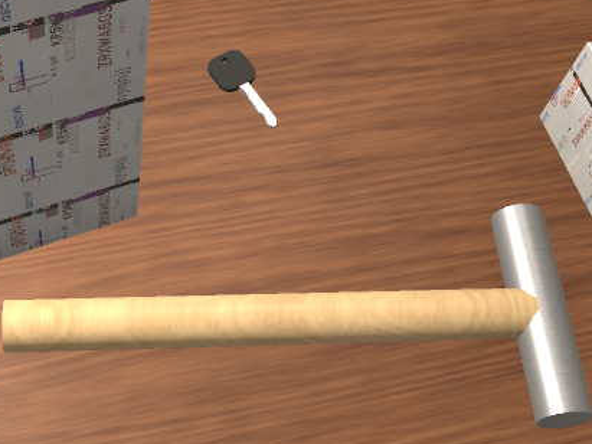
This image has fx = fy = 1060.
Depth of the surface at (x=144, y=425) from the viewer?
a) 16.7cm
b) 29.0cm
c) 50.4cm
c
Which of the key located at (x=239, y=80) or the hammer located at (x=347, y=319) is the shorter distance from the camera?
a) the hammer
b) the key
a
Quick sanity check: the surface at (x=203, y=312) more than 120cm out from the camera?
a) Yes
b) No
b
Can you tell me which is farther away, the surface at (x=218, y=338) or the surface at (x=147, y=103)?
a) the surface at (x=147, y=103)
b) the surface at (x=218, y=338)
a
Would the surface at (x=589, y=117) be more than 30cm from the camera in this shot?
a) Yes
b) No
a
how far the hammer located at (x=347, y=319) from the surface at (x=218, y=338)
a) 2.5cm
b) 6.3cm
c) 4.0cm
b
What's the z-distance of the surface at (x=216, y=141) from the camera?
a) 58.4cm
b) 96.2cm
a
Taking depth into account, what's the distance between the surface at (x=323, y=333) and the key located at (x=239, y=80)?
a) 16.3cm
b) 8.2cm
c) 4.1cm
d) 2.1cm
a
